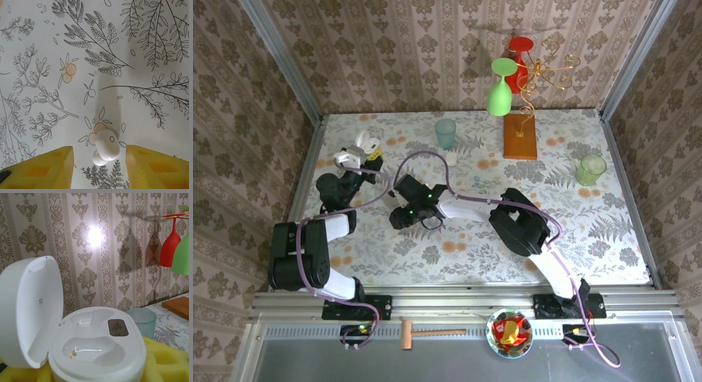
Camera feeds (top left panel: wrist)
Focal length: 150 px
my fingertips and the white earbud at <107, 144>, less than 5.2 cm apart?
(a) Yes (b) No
(a)
